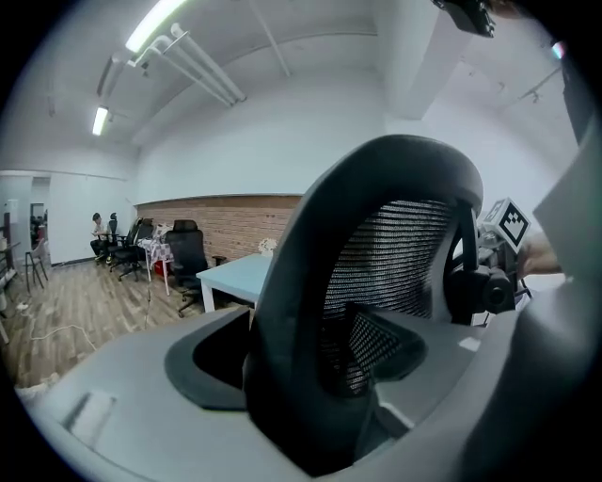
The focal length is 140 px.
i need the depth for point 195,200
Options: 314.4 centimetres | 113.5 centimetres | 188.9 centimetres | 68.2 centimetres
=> 188.9 centimetres
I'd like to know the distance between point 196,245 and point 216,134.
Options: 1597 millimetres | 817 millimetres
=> 1597 millimetres
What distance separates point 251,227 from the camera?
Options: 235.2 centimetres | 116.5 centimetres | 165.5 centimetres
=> 165.5 centimetres
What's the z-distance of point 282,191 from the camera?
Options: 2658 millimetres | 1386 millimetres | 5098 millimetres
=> 1386 millimetres
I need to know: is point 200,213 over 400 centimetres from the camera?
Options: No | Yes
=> No
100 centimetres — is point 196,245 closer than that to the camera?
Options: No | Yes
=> No
